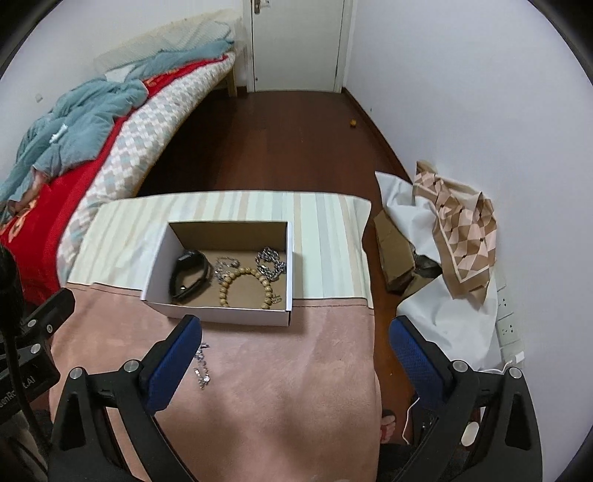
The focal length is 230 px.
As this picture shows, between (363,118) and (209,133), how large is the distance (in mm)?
1162

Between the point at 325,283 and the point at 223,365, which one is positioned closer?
the point at 223,365

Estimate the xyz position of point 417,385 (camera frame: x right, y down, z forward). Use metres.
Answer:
(0.051, 0.055, 0.072)

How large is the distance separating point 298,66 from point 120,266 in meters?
2.232

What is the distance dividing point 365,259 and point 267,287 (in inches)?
7.34

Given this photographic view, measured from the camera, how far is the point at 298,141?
1.310 metres

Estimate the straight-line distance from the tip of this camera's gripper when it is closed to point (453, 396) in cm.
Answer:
9.5

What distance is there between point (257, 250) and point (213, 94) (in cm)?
222.7

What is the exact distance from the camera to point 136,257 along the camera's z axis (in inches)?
13.07

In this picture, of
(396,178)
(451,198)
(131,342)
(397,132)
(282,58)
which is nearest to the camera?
(131,342)

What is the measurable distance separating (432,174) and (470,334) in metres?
0.587

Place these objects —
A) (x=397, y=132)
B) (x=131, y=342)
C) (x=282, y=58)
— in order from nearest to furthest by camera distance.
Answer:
(x=131, y=342)
(x=397, y=132)
(x=282, y=58)

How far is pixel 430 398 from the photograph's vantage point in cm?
6.2

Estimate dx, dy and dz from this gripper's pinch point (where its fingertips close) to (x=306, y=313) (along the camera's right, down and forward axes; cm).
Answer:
(1.5, 4.6, 17.3)

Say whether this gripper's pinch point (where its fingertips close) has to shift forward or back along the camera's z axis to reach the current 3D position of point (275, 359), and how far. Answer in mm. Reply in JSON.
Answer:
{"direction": "forward", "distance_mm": 138}

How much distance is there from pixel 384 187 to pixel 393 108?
667mm

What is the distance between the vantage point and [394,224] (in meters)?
0.737

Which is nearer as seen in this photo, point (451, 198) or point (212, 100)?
point (451, 198)

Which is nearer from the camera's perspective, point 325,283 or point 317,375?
point 317,375

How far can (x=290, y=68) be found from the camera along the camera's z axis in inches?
64.79

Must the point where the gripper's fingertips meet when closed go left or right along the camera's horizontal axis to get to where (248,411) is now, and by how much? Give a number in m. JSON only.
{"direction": "left", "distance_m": 0.058}

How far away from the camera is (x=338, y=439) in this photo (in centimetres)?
21.0

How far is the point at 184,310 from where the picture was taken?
23.6cm

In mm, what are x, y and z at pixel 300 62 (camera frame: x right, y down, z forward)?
(47, -1769, 1596)

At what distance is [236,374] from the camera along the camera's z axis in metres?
0.253

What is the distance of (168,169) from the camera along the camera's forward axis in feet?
3.727

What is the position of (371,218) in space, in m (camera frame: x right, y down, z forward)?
(0.349, -0.152, 0.991)
